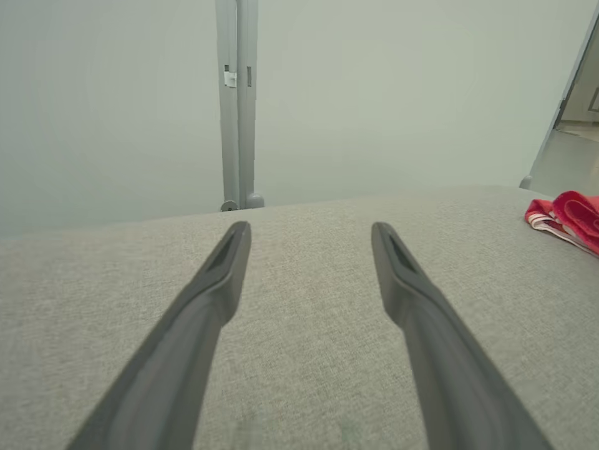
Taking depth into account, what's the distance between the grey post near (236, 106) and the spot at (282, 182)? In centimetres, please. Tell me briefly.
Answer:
roughly 19.8 cm
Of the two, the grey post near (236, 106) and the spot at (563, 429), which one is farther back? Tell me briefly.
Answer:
Farther: the grey post near (236, 106)
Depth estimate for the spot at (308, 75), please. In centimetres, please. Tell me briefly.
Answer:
Roughly 61.3 cm.
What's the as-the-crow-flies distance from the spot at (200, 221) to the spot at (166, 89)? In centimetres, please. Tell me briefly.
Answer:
Looks like 32.8 cm.
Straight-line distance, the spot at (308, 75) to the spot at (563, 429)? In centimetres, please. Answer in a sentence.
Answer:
They're about 62.9 cm apart.
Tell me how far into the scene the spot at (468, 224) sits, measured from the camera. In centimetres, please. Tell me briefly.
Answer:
Roughly 35.7 cm from the viewpoint.
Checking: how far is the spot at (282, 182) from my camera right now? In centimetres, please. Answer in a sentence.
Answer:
I'd estimate 70.9 cm.
